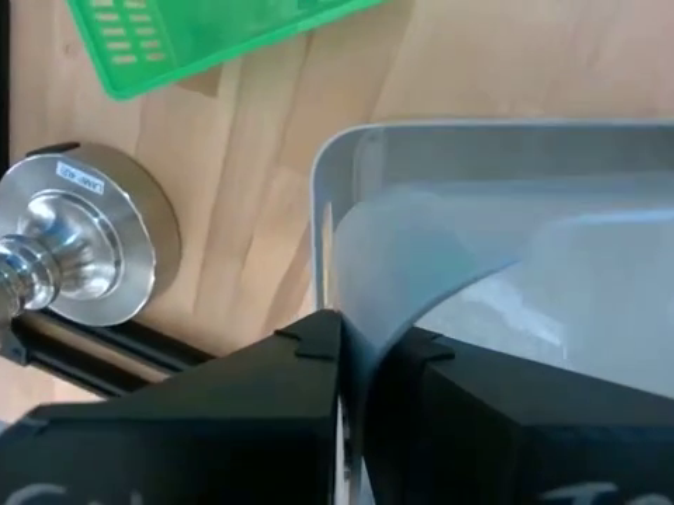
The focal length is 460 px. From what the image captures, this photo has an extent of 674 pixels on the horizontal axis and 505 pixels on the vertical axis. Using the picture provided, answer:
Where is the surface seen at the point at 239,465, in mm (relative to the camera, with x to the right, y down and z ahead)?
(-8, 17, 35)

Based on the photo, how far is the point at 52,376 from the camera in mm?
361

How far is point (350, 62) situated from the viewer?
24.4 centimetres

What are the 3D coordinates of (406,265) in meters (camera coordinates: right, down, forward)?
(0.014, 0.003, 0.094)

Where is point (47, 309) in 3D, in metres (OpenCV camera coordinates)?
(-0.231, 0.045, 0.341)

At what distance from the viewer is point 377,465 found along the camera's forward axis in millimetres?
78

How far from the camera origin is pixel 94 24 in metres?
0.213

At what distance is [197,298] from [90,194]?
10.1 centimetres

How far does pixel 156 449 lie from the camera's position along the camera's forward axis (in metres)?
0.034

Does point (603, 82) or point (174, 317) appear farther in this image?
point (174, 317)

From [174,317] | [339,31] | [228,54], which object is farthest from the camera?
[174,317]

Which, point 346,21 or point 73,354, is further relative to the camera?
point 73,354

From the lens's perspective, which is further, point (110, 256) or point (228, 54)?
point (110, 256)

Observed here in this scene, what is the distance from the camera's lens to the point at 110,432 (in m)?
0.033

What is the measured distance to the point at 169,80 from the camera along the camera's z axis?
0.212 meters

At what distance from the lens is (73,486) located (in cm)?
3.4

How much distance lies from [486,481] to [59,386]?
415 mm

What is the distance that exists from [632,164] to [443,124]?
0.317 ft

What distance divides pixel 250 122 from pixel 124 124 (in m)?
0.088

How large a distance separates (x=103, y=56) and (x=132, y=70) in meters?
0.016

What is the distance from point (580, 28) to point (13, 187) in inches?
13.26

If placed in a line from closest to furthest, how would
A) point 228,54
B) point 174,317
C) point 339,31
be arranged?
point 228,54 < point 339,31 < point 174,317

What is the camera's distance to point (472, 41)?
22.9cm
